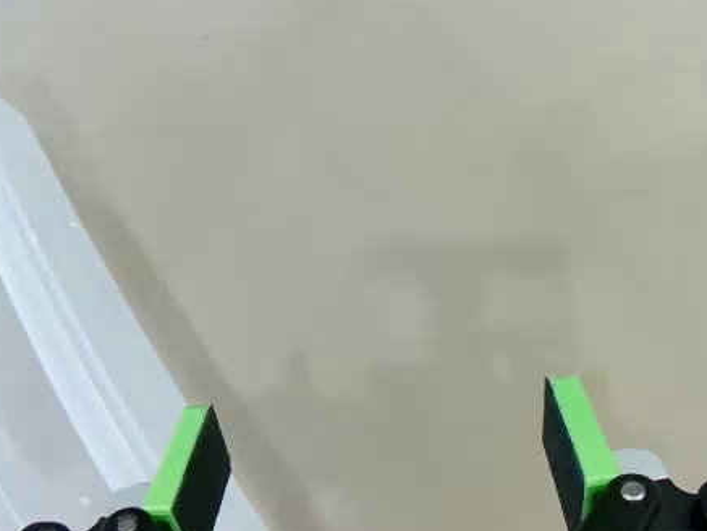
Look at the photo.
the spot at pixel [557, 47] distance from viewpoint:
24 cm
est. distance the spot at pixel [369, 429] to the spot at pixel [191, 162]:
15 cm
measured distance the spot at pixel [269, 337] to the spot at pixel [275, 415]:
3 cm
the spot at pixel [23, 120] camera distance:
28 cm
